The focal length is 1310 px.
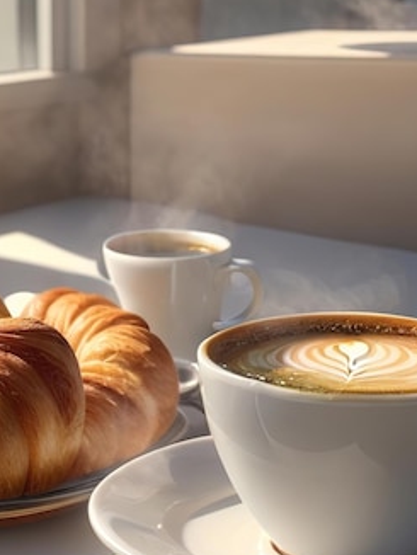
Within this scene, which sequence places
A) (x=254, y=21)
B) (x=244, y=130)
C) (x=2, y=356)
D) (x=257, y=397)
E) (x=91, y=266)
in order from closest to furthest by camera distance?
1. (x=257, y=397)
2. (x=2, y=356)
3. (x=91, y=266)
4. (x=244, y=130)
5. (x=254, y=21)

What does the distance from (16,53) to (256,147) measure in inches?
15.6

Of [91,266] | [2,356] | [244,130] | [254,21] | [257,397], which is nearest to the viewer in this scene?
[257,397]

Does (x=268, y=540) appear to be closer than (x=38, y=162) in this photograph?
Yes

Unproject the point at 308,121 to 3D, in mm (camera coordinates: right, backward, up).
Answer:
(104, -1353, 162)

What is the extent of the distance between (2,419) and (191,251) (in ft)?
1.30

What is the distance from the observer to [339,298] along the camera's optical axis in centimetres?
110

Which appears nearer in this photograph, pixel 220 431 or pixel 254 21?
pixel 220 431

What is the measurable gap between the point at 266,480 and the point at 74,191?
1.11m

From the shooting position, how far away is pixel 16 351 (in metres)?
0.58

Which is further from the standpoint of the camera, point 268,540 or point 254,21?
point 254,21

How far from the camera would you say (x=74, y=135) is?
157cm

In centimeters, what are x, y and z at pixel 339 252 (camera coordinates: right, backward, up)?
(13, -129, 2)

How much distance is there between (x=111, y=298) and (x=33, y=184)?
50cm

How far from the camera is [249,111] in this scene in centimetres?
140

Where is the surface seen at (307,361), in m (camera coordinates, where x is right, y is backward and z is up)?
(0.04, -0.55, -0.04)

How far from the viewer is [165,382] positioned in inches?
26.0

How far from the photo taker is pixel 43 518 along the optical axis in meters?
0.60

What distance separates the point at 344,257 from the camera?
4.17 feet

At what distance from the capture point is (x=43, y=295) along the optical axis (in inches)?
30.1

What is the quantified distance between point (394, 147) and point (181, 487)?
0.77m

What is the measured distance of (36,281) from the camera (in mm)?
1112

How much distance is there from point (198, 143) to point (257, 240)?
0.57 ft
